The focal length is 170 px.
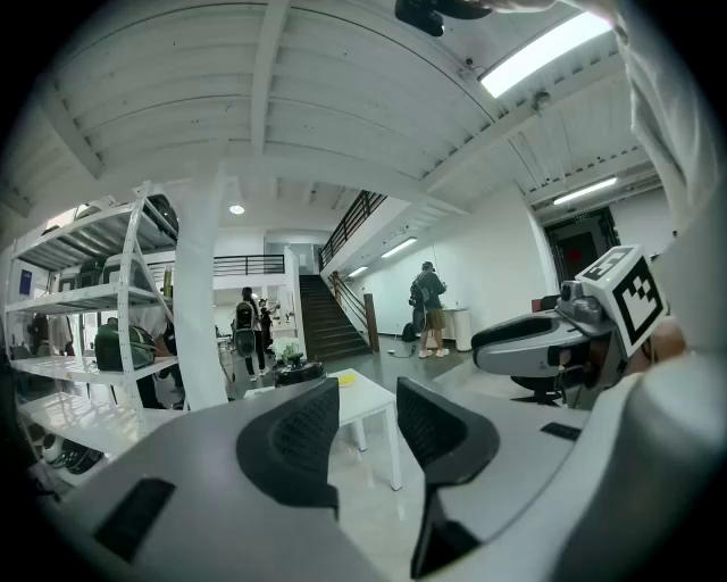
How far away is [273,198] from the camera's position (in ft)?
20.623

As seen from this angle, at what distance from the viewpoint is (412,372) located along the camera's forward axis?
7.340ft

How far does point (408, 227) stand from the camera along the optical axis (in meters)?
3.606

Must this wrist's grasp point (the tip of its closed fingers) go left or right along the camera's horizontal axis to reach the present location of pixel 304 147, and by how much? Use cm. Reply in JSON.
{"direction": "left", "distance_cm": 63.4}

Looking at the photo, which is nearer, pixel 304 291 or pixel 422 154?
pixel 422 154

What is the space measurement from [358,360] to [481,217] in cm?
345.3

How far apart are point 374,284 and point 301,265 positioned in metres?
3.824

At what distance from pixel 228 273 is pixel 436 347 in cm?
740.9

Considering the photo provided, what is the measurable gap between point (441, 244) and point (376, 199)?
1668 millimetres

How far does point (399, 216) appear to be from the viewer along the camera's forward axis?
106.64 inches

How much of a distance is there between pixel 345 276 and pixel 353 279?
0.354m

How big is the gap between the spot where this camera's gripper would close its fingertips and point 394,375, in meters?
2.419

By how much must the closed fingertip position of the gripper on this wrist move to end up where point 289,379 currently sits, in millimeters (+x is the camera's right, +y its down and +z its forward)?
(-353, 332, 578)

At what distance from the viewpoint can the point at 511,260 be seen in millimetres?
2213

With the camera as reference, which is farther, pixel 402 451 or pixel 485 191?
pixel 485 191

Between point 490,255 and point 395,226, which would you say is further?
point 395,226

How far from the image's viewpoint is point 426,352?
2859mm

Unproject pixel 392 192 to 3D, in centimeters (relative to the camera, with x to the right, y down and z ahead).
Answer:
(34.5, -131.4, 203.8)

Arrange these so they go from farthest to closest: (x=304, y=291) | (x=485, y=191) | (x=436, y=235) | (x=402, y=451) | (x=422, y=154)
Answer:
(x=304, y=291), (x=436, y=235), (x=485, y=191), (x=422, y=154), (x=402, y=451)

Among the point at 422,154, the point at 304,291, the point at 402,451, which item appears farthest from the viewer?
the point at 304,291

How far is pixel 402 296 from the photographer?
458.3 centimetres

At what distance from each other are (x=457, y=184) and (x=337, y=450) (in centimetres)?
365.9

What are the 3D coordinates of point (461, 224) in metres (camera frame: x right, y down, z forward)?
(1.844, -1.329, 2.932)

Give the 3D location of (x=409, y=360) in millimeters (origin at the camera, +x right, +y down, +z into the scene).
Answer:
(734, 1140, 2741)

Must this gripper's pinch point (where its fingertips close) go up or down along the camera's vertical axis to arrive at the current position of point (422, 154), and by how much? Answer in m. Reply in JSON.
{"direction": "up", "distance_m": 1.713}

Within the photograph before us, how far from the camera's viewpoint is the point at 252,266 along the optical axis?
630.2 cm

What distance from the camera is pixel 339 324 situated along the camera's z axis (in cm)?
436.8
